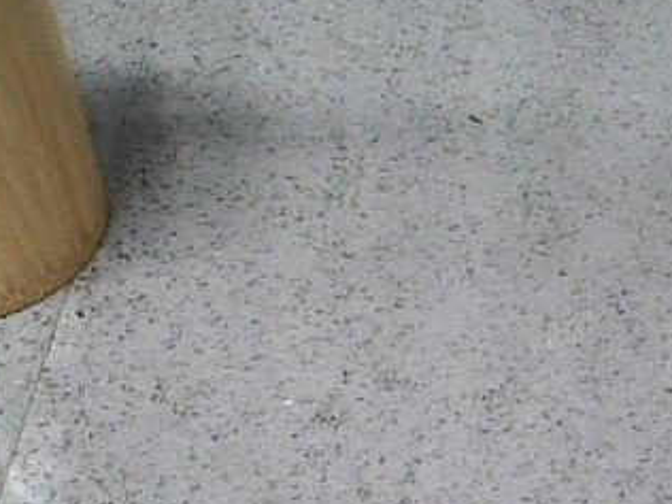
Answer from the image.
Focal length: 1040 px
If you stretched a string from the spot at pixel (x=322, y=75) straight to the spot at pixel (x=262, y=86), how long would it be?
2.3 centimeters.
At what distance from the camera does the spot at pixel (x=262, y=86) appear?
39.4 centimeters.
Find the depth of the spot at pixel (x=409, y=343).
32.1 centimeters.
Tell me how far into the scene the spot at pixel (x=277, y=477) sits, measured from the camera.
29.4 centimeters.
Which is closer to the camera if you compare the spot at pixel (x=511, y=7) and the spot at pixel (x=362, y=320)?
The spot at pixel (x=362, y=320).
